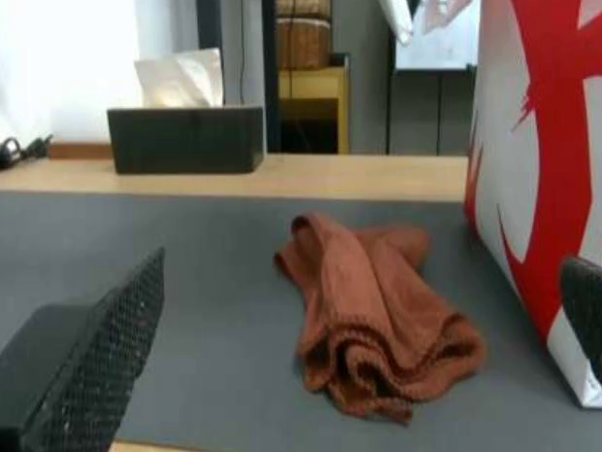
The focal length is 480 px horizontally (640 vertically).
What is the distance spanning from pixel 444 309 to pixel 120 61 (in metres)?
0.83

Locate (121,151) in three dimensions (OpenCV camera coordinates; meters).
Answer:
(-0.289, -0.090, 0.779)

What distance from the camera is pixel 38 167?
2.755 feet

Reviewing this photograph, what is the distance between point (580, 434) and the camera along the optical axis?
0.24 meters

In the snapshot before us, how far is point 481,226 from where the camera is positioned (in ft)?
1.47

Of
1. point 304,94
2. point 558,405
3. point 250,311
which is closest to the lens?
point 558,405

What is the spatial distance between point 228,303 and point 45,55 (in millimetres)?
801

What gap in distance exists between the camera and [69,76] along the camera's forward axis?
0.96m

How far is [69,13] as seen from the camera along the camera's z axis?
3.063 feet

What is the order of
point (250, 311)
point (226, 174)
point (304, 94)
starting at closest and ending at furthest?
1. point (250, 311)
2. point (226, 174)
3. point (304, 94)

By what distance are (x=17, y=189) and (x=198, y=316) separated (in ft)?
1.67

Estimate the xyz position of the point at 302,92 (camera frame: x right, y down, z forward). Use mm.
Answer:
(8, -488, 2347)

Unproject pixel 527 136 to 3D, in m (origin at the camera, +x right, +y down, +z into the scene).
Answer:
(0.159, -0.047, 0.326)

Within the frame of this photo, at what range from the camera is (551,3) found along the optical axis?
29.2cm

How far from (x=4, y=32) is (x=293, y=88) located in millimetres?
1503

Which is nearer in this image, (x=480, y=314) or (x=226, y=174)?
(x=480, y=314)

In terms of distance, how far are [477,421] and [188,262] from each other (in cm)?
28.5

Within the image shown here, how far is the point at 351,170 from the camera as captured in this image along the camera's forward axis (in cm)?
75.2

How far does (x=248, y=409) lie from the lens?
10.47 inches

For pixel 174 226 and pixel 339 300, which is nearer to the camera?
pixel 339 300

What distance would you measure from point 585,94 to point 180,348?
273 millimetres

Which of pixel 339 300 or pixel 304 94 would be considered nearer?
pixel 339 300

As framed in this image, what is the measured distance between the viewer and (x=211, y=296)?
1.262 ft
